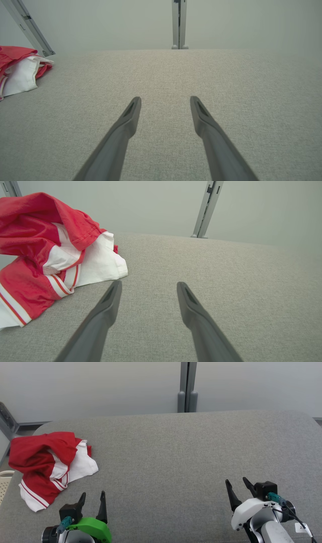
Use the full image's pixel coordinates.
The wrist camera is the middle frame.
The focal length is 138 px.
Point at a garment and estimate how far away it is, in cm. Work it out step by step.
Location: (45, 257)
Endpoints: (12, 197), (62, 298)
Size in the image = √((62 − 12)² + (298 − 197)²) = 113 px
True size ≈ 16.1 cm
Depth = focal length × true size ÷ size in the image = 138 × 16.1 ÷ 113 = 19.7 cm
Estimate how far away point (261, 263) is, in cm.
36.0
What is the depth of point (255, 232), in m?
0.811
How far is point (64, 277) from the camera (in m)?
0.222
